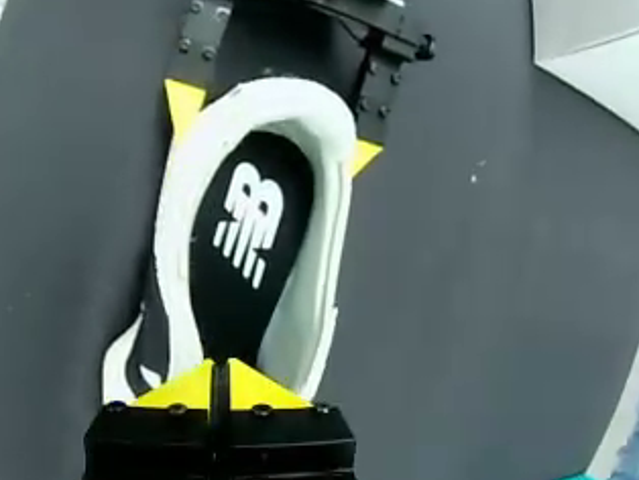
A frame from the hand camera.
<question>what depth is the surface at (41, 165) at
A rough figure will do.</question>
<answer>Roughly 22 cm from the viewpoint.</answer>
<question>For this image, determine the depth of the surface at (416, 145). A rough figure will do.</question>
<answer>It's roughly 29 cm from the lens.</answer>
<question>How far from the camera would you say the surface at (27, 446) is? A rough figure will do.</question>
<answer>Approximately 23 cm.</answer>
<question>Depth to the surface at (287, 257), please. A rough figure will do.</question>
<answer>Approximately 22 cm.</answer>
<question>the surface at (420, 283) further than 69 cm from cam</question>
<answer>No.</answer>
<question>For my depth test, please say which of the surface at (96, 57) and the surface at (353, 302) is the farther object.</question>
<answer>The surface at (353, 302) is more distant.</answer>
